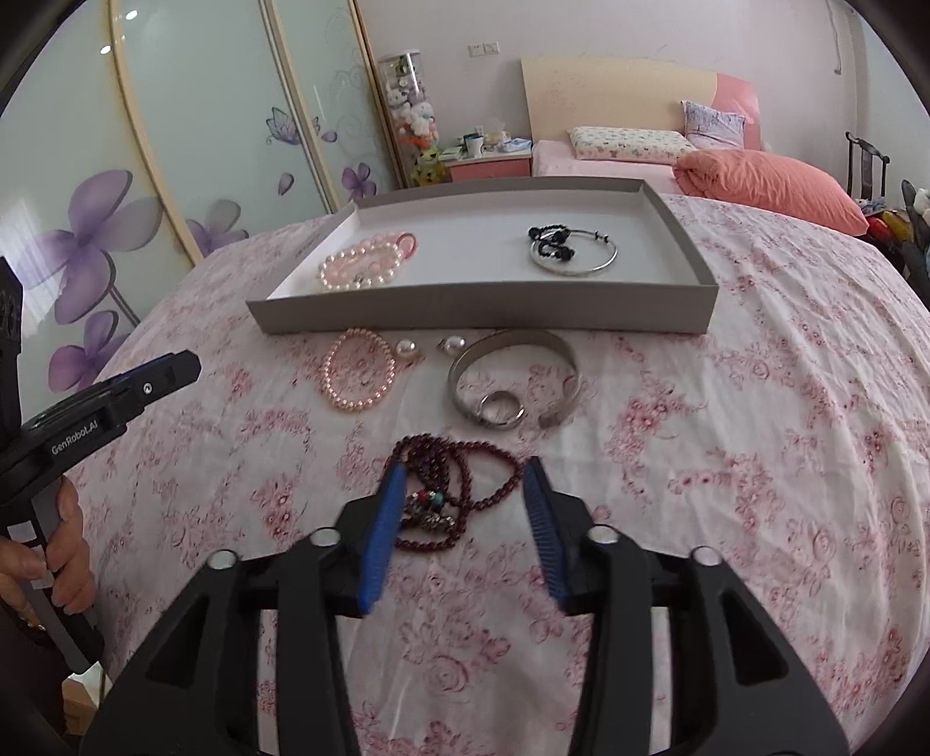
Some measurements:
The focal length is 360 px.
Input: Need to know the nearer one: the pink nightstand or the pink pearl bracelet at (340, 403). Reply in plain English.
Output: The pink pearl bracelet, I think.
